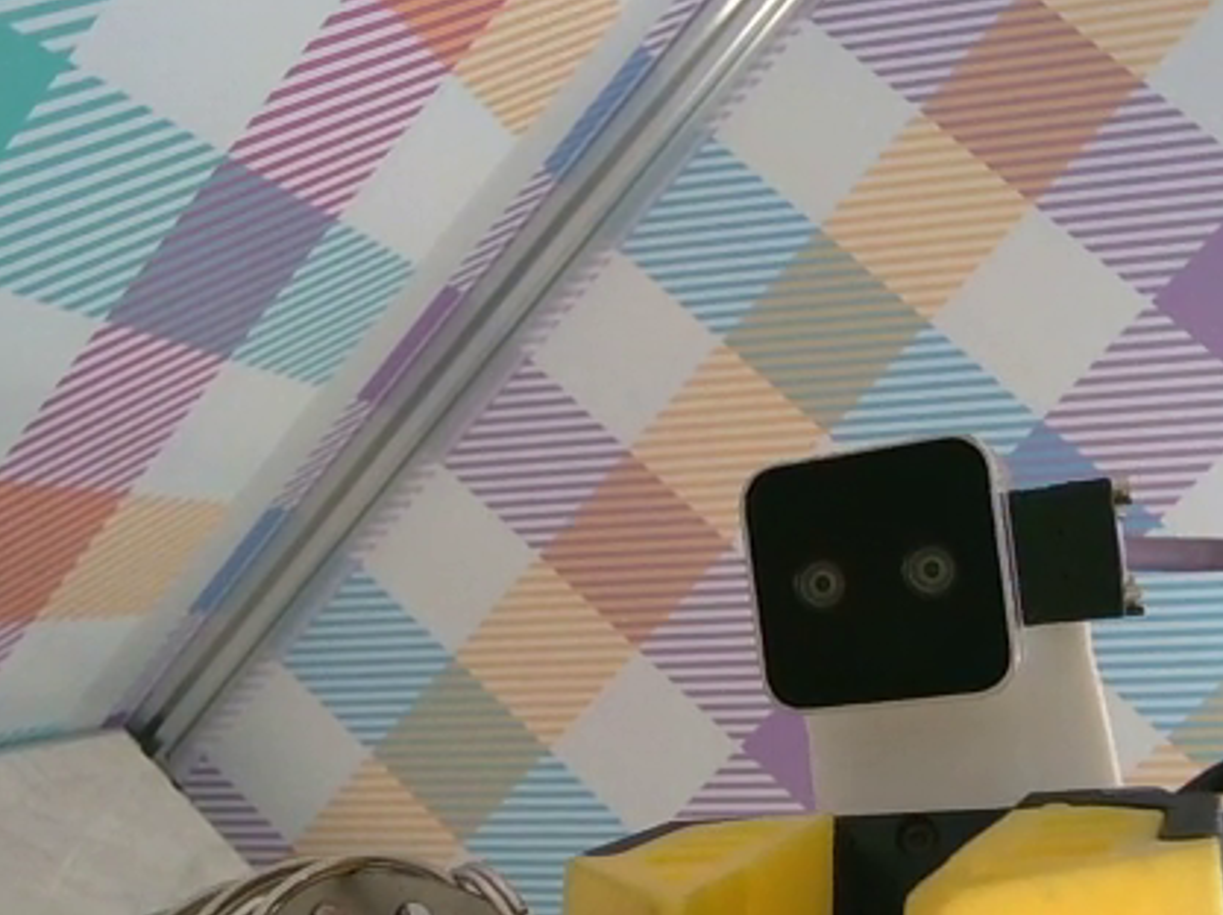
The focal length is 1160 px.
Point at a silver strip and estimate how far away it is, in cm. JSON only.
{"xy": [661, 124], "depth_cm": 68.2}
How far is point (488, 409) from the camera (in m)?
0.737
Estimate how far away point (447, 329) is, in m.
0.707
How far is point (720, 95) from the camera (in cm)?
69.0
